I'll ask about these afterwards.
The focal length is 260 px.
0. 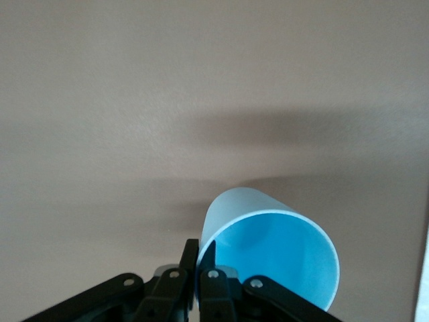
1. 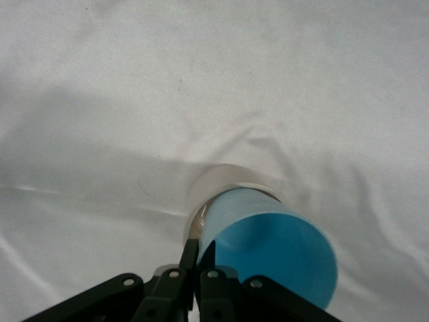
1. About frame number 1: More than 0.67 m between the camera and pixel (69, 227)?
No.
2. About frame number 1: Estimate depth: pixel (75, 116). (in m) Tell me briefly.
Somewhere near 0.253 m.
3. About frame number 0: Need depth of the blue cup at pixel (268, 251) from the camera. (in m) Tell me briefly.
It's 0.213 m away.
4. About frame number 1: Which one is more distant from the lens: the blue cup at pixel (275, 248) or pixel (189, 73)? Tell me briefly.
It would be pixel (189, 73).
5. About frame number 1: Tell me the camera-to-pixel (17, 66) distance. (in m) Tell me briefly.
Maybe 0.240 m.
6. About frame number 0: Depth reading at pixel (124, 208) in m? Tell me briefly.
Estimated at 0.251 m.
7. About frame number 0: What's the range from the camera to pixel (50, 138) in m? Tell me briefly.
Maybe 0.245 m.
